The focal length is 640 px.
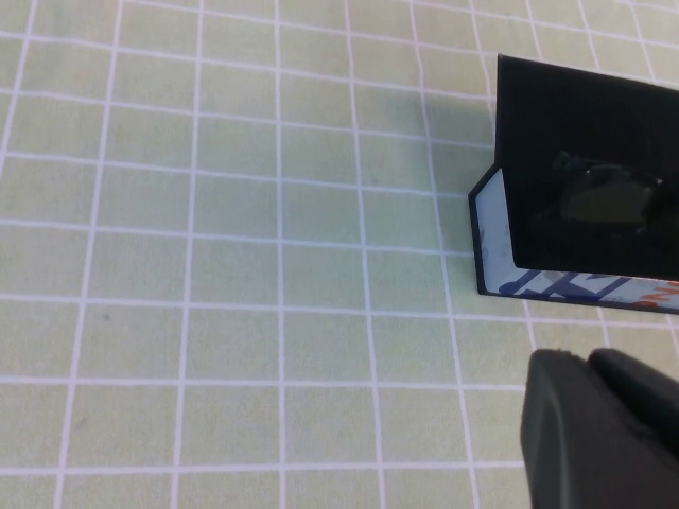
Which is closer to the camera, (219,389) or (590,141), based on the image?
(219,389)

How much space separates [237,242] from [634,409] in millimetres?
279

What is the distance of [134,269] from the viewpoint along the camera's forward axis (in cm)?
32.8

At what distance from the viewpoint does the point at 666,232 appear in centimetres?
36.6

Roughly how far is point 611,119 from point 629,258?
3.33 inches

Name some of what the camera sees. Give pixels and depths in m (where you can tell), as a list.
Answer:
- glasses [604,198]
- case [487,228]: 0.373 m

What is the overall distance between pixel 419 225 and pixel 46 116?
219 millimetres

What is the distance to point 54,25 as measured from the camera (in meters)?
0.383

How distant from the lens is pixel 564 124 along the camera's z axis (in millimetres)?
369

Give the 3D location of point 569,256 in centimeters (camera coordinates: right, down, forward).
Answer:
(12.8, -0.4, 35.2)

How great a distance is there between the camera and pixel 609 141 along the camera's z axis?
37.3cm

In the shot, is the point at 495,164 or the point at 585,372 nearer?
the point at 585,372

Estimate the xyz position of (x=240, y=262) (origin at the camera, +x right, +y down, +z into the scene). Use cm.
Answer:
(-5.1, -0.1, 34.4)

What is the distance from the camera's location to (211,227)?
0.349 metres

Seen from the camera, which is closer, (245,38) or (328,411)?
(328,411)

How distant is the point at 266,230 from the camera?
0.356 metres

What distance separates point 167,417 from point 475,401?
0.158m

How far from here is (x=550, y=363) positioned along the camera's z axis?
0.339 feet
